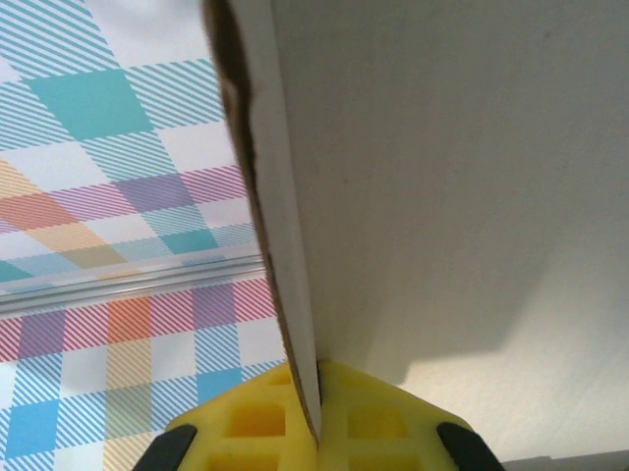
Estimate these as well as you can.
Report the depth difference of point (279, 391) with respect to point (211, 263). -73.8 centimeters
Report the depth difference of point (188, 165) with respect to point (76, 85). 13.9 centimeters
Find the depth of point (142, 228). 63.5 centimeters
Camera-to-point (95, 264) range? 72.9 centimeters
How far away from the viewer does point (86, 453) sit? 69.0 centimeters
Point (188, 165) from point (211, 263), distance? 34.7 centimeters
